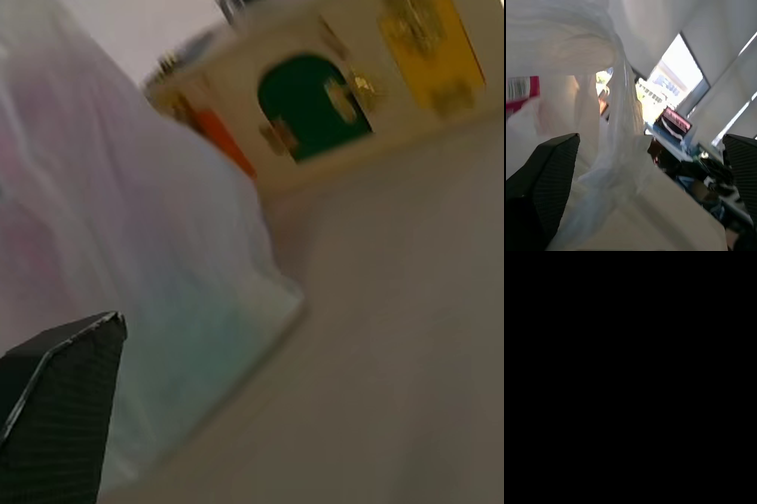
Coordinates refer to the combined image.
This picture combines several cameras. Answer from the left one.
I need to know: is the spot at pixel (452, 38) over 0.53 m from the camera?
no

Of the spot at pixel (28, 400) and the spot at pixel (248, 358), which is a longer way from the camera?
I think the spot at pixel (248, 358).

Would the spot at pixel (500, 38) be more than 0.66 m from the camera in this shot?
no

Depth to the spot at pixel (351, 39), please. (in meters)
Somewhere near 0.396 m.

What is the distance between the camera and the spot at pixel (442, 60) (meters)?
Roughly 0.382 m.

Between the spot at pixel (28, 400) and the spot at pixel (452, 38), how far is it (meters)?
My estimate is 0.373 m.

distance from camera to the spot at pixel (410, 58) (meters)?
I'd say 0.388 m.

